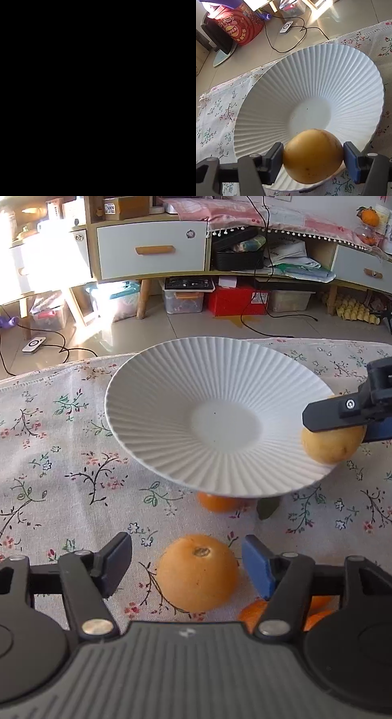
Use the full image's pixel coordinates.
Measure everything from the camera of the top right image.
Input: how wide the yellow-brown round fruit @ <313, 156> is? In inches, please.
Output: 1.7 inches
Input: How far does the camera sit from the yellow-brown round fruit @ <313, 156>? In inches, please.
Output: 4.8 inches
